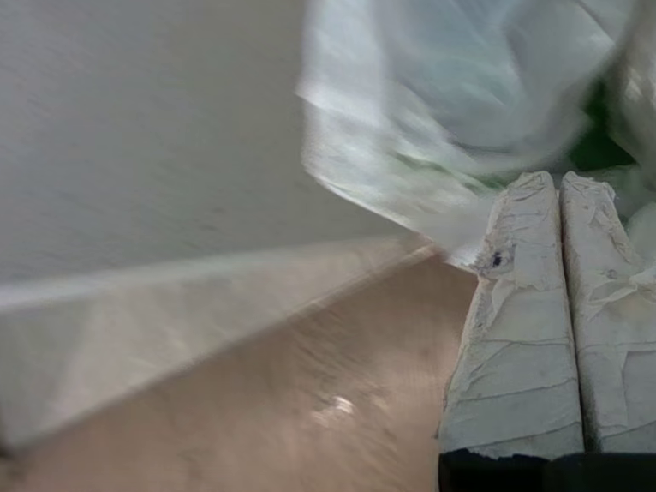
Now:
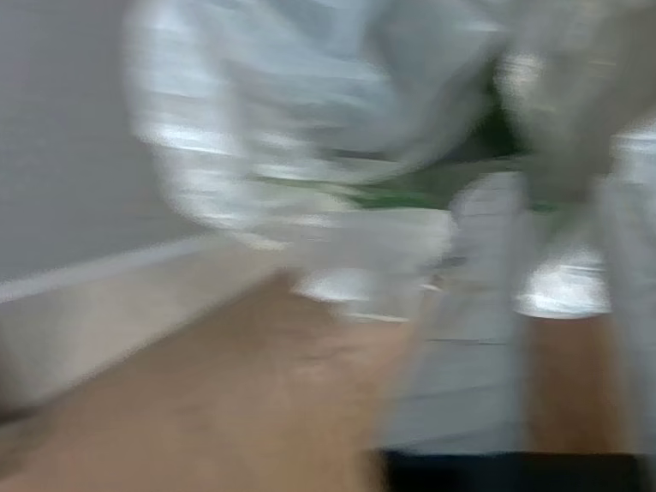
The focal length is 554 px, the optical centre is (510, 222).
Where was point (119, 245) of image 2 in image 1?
[187, 254]
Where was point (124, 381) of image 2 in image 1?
[118, 422]
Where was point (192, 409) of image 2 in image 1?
[190, 454]
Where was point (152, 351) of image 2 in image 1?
[154, 390]
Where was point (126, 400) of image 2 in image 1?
[117, 443]
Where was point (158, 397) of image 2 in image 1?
[153, 440]
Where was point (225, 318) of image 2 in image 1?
[241, 357]
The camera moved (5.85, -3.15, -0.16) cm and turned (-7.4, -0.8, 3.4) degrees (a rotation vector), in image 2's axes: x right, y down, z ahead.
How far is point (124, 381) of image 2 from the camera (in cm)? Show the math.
Same point in image 1: (118, 422)
Lens distortion: small
Without the rotation = (118, 422) rotated by (7.4, 0.8, -3.4) degrees = (154, 364)
Disparity in x = 154 - 124 = 30 px
Pixels from centre = 154 - 510 = -356 px
Depth = (focal length × move right - pixels from centre × move ahead) / disparity = (554 × 5.85 - (-356) × (-0.16)) / 30 = (3240.9 - 56.96) / 30 = 3183.94 / 30 = 106.1 cm
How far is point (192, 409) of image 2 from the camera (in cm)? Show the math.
Same point in image 1: (190, 454)
Lens distortion: small
Without the rotation = (190, 454) rotated by (7.4, 0.8, -3.4) degrees = (226, 389)
Disparity in x = 226 - 192 = 34 px
Pixels from centre = 226 - 510 = -284 px
Depth = (focal length × move right - pixels from centre × move ahead) / disparity = (554 × 5.85 - (-284) × (-0.16)) / 34 = (3240.9 - 45.44) / 34 = 3195.46 / 34 = 94.0 cm
